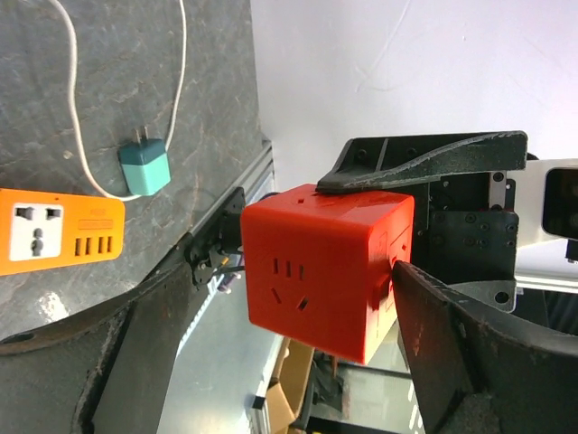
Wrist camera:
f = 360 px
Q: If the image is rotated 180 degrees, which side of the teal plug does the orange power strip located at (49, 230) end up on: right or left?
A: right
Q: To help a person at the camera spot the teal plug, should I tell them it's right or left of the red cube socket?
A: left
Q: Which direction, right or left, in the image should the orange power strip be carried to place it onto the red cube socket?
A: right
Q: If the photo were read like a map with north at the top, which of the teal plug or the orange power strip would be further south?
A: the orange power strip
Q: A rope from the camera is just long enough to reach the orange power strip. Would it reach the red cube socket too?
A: yes
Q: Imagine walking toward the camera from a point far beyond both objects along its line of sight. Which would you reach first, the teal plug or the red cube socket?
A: the teal plug
